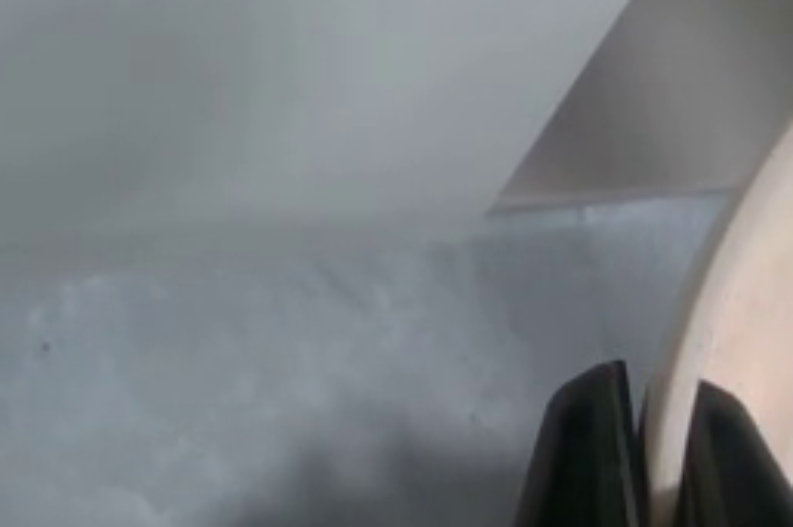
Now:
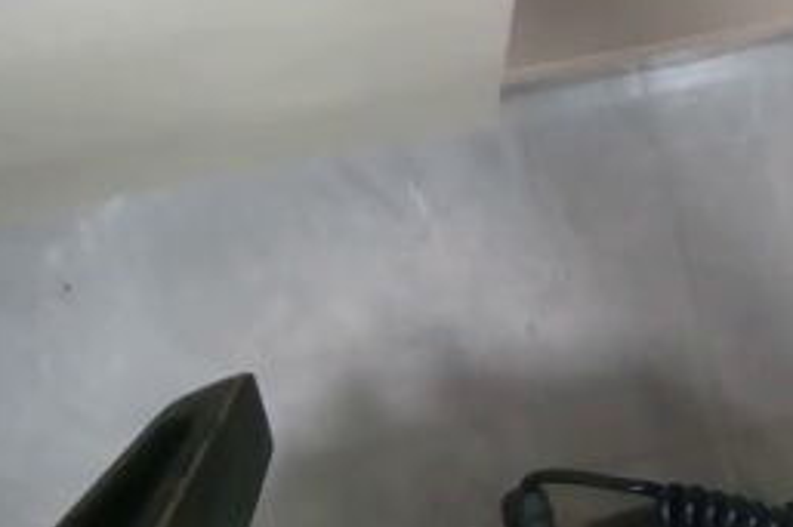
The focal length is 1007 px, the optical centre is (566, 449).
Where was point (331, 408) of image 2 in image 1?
[288, 476]
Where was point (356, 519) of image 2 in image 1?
out of view
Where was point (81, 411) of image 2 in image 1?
[48, 464]
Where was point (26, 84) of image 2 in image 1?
[121, 178]
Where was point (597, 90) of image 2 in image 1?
[542, 217]
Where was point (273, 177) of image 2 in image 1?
[251, 264]
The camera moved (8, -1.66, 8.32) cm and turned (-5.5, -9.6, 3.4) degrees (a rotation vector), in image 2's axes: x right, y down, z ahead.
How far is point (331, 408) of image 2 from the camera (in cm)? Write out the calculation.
In image 1: (288, 476)
Lens distortion: small
With the camera's turn undone = (288, 476) rotated by (5.5, 9.6, -3.4) degrees = (462, 391)
Shift in x = 462 - 331 = 131 px
Pixels from centre = 462 - 566 = -104 px
Depth = (focal length * move right - pixels from centre * move ahead) / shift = (1007 * 8 - (-104) * 8.32) / 131 = (8056 - (-865.28)) / 131 = 8921.28 / 131 = 68.1 cm
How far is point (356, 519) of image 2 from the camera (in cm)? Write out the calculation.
In image 1: out of view, so can't triangulate
Depth ≈ 68.5 cm
